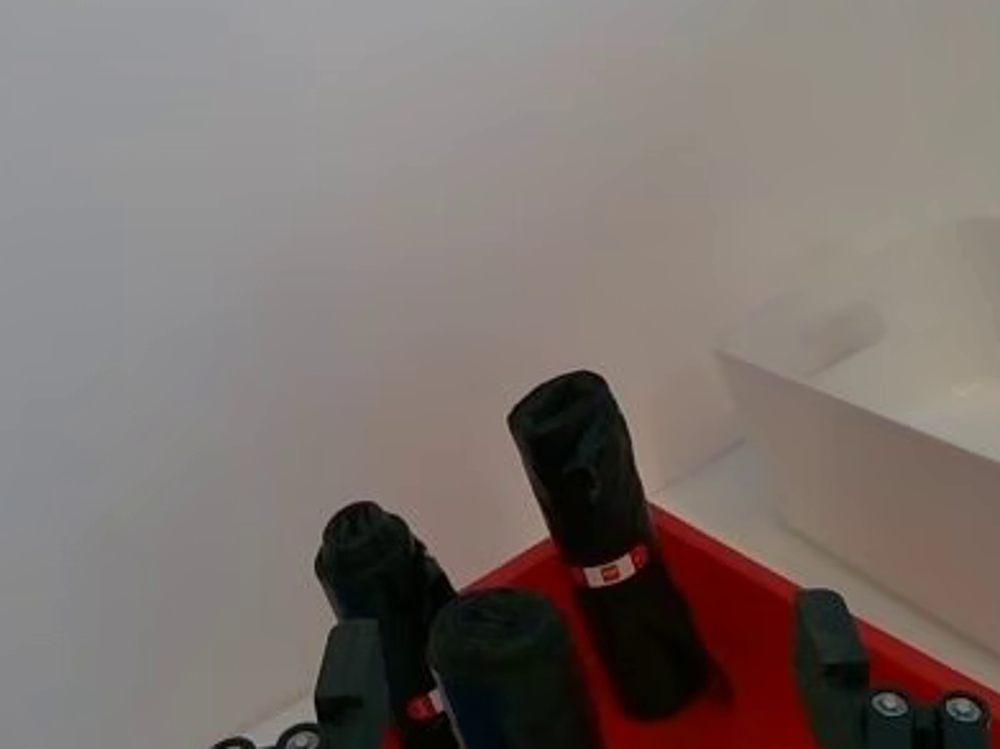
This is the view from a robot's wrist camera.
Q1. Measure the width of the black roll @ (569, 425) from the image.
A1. roughly 3.9 centimeters

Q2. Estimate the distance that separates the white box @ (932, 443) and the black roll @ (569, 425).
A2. roughly 14.4 centimeters

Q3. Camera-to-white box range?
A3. roughly 39.7 centimeters

